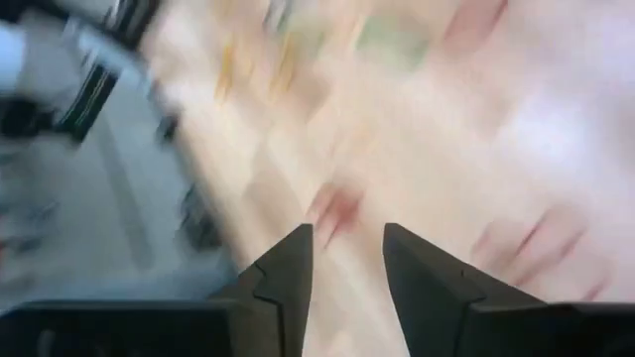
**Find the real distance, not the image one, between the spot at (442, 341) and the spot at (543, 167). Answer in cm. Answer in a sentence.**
The distance of the spot at (442, 341) from the spot at (543, 167) is about 24.2 cm.

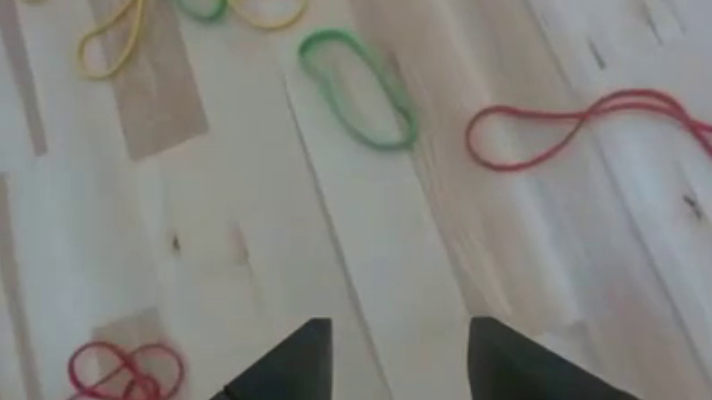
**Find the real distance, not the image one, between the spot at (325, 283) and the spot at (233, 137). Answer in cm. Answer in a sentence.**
The distance of the spot at (325, 283) from the spot at (233, 137) is about 8.8 cm.

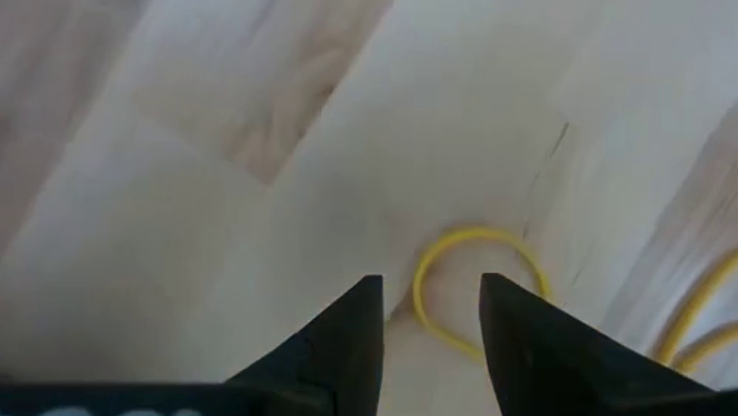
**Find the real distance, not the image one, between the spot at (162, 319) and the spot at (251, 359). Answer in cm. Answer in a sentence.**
The distance of the spot at (162, 319) from the spot at (251, 359) is about 2.5 cm.

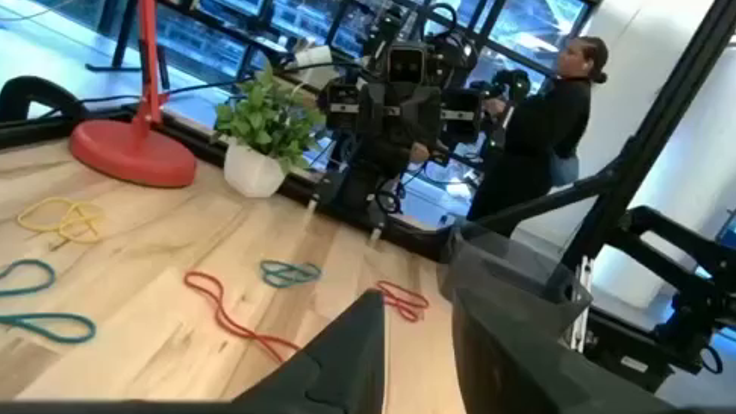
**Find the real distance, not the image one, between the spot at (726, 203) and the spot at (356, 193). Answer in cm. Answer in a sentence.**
The distance of the spot at (726, 203) from the spot at (356, 193) is about 371.3 cm.

